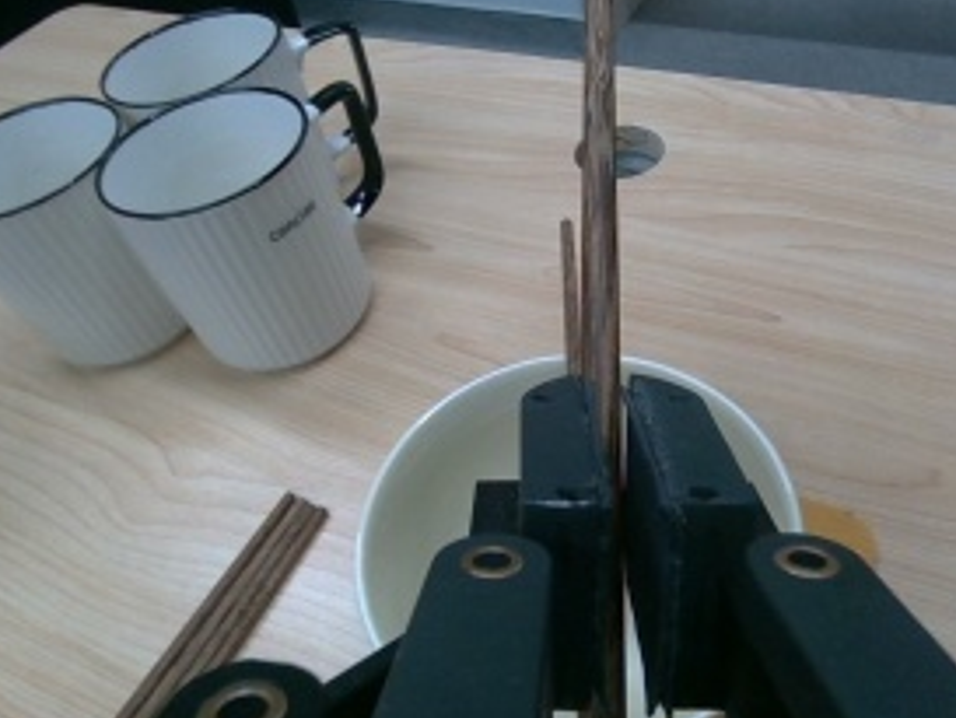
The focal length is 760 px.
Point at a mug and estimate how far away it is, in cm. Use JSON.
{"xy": [236, 218], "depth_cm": 28.2}
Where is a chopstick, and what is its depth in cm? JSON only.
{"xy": [215, 632], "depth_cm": 27.3}
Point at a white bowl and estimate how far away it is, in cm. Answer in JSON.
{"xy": [456, 446], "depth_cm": 24.3}
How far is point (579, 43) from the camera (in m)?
1.583
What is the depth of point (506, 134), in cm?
44.6
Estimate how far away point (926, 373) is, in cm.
30.4
